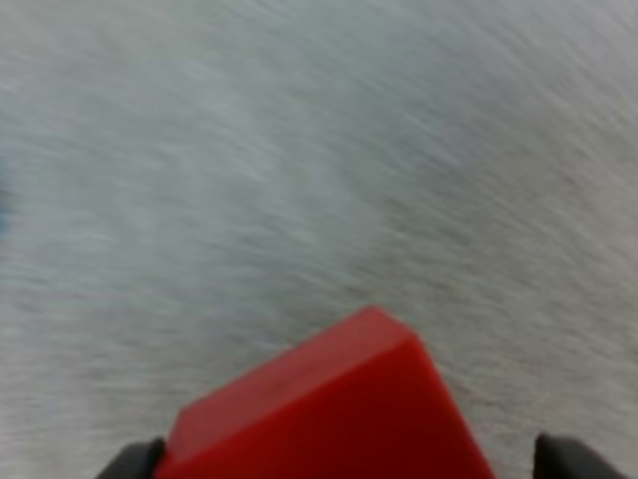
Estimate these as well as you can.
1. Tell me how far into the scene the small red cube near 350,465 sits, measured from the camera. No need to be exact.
around 11 cm
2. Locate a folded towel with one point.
not in the image
